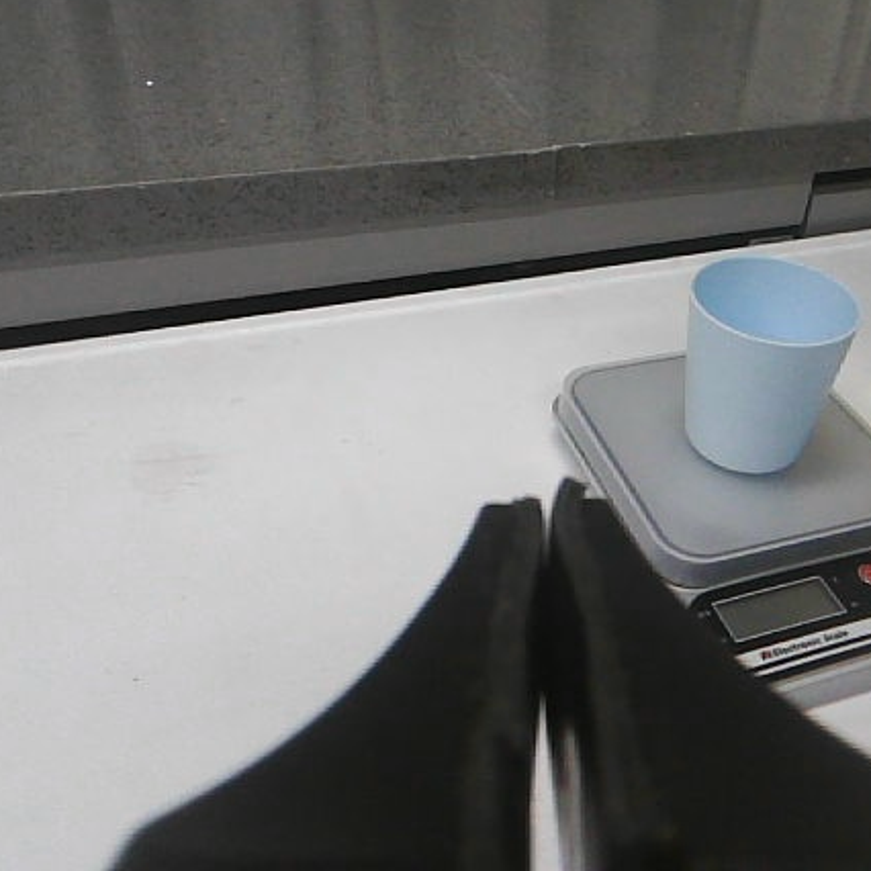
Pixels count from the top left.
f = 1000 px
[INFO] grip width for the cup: 67 mm
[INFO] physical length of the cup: 102 mm
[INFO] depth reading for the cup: 438 mm
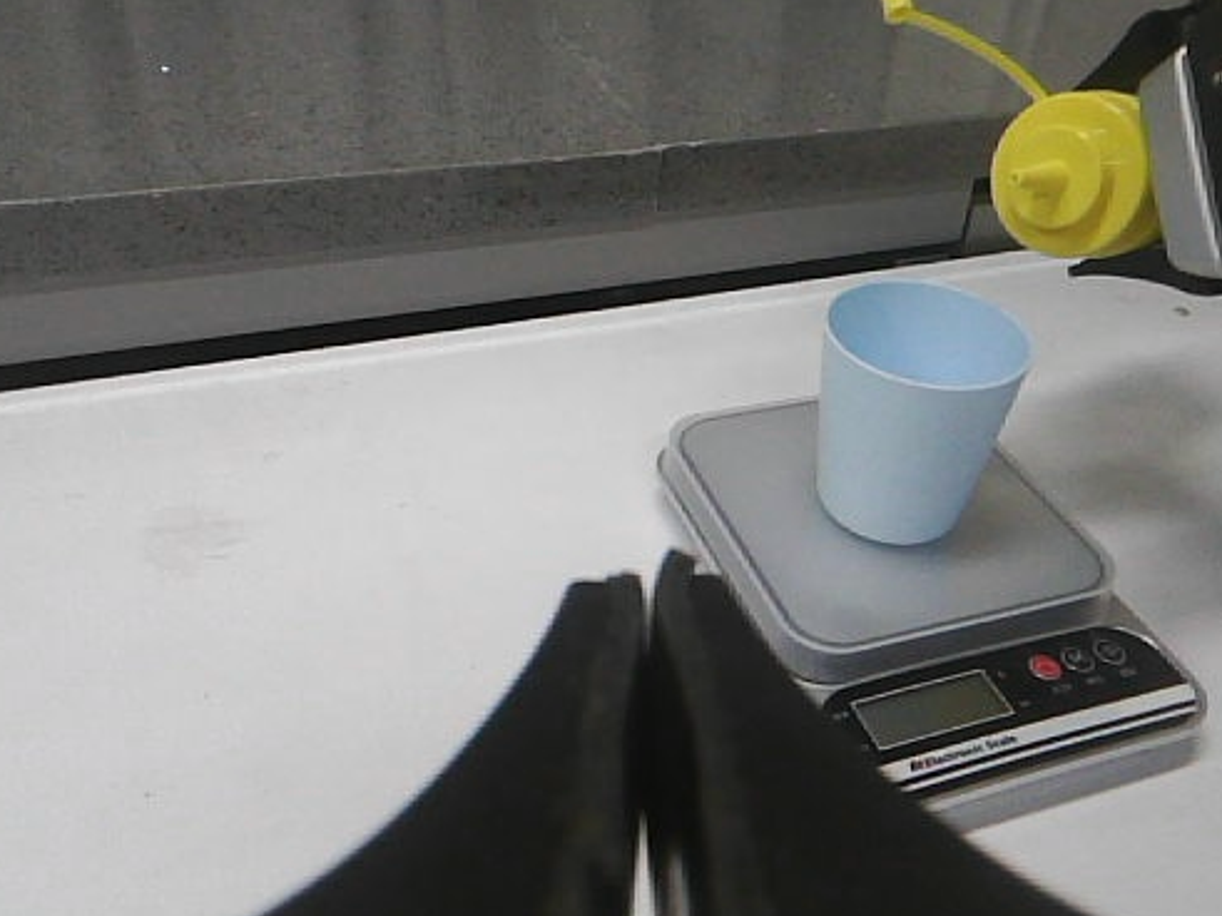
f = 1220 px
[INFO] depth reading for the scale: 449 mm
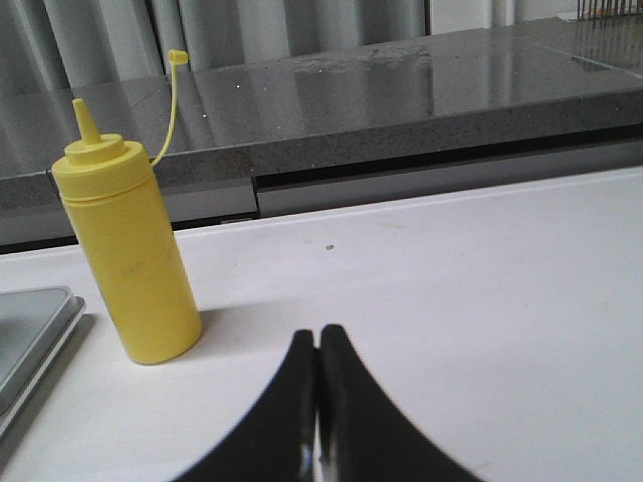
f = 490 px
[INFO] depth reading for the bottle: 313 mm
